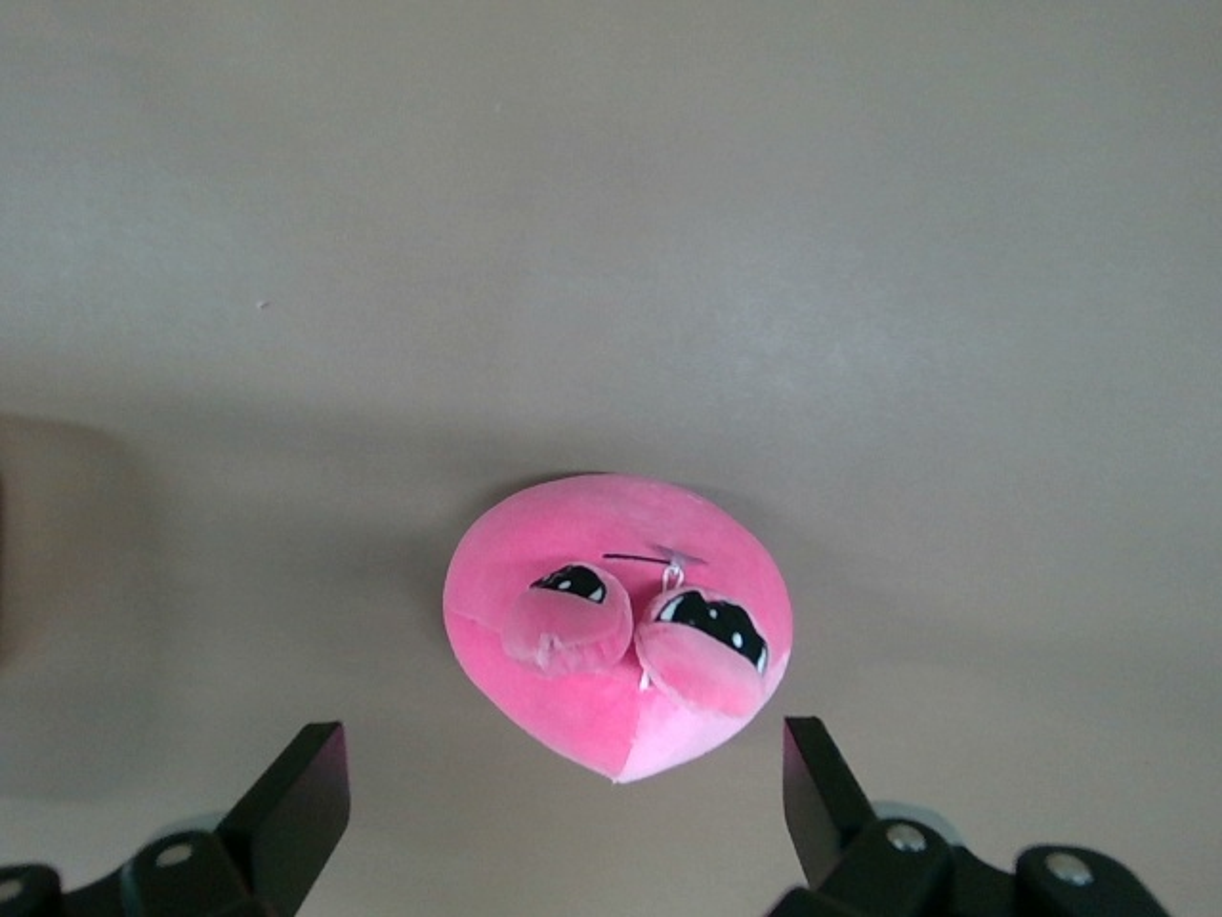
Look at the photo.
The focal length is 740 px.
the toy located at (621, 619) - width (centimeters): 16.2
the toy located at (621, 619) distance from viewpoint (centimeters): 28.9
